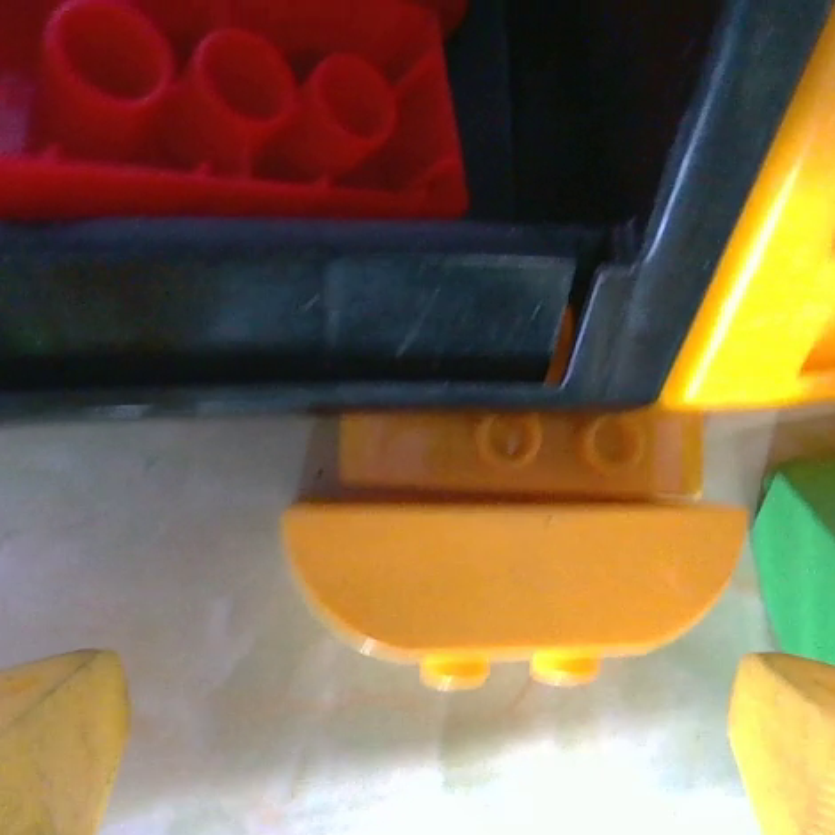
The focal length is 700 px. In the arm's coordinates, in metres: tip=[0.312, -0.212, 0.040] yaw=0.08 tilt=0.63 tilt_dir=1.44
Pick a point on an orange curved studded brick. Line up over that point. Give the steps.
Orange curved studded brick: pixel (517, 569)
Going straight down, the gripper lands at: (427, 644)
Error right in the image ≈ 0.011 m
Error up in the image ≈ 0.010 m
Image right, in the arm's axes = (cos(yaw), sin(yaw)) = (cos(0.08), sin(0.08)) = (0.997, 0.080)
Image up, in the arm's axes = (-sin(yaw), cos(yaw)) = (-0.080, 0.997)
Move = error right × image right + error up × image up = 0.011 × (0.997, 0.080) + 0.010 × (-0.080, 0.997) = (0.010, 0.011) m
Target = tip + move = (0.312, -0.212) + (0.010, 0.011) = (0.322, -0.201) m
Length of the move = √(0.010² + 0.011²) = 0.015 m
Lined up before the move (within 0.02 m)? 0.015 < 0.02, so yes
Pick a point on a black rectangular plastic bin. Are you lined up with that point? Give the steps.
Black rectangular plastic bin: pixel (206, 302)
Going straight down, the gripper lands at: (427, 644)
Error right in the image ≈ -0.029 m
Error up in the image ≈ 0.041 m
Image right, in the arm's axes = (cos(yaw), sin(yaw)) = (cos(0.08), sin(0.08)) = (0.997, 0.080)
Image up, in the arm's axes = (-sin(yaw), cos(yaw)) = (-0.080, 0.997)
Move = error right × image right + error up × image up = -0.029 × (0.997, 0.080) + 0.041 × (-0.080, 0.997) = (-0.032, 0.039) m
Target = tip + move = (0.312, -0.212) + (-0.032, 0.039) = (0.280, -0.173) m
Length of the move = √((-0.032)² + 0.039²) = 0.050 m
Lined up (within 0.02 m)? 0.050 ≥ 0.02, so no
